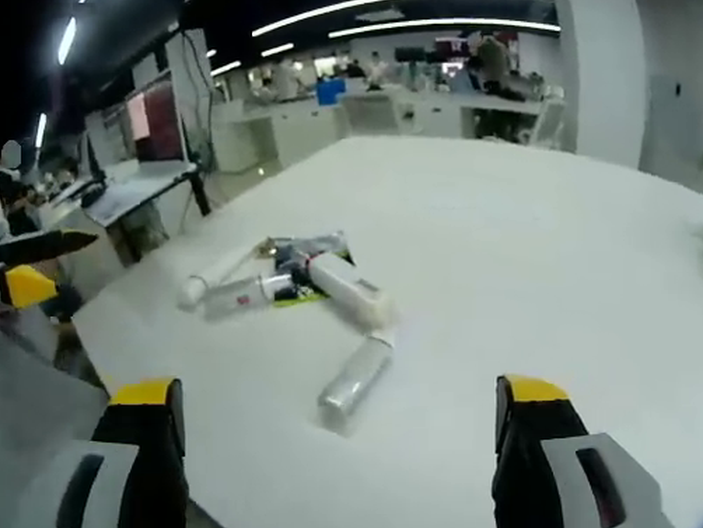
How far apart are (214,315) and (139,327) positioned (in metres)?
0.139

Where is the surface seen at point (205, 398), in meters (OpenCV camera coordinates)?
(-0.153, 0.145, 0.265)

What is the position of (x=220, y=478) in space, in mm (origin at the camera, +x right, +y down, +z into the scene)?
(-112, 191, 192)

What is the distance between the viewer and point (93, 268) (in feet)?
4.361

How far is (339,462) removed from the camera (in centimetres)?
20.6

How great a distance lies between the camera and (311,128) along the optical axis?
259.1 cm

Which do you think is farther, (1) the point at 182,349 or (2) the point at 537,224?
(2) the point at 537,224

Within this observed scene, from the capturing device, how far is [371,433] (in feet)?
0.745

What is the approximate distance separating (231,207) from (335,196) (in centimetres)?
26.7

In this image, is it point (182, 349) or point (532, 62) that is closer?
point (182, 349)

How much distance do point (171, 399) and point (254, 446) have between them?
18.6 cm

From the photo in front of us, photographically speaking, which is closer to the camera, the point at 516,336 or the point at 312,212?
the point at 516,336

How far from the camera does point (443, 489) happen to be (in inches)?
6.86

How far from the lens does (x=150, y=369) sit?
297 mm

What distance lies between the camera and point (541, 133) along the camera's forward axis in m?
1.351

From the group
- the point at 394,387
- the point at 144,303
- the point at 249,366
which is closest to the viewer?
the point at 394,387

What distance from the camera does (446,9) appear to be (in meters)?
3.659

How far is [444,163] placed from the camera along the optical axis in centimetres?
76.3

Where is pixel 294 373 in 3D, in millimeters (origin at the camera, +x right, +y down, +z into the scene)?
(-58, 114, 290)

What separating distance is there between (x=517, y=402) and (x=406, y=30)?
5.993 metres

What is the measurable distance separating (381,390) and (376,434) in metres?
0.047

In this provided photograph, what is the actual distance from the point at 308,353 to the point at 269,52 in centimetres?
582.7

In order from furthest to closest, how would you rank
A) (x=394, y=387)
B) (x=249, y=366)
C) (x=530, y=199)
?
(x=530, y=199), (x=249, y=366), (x=394, y=387)
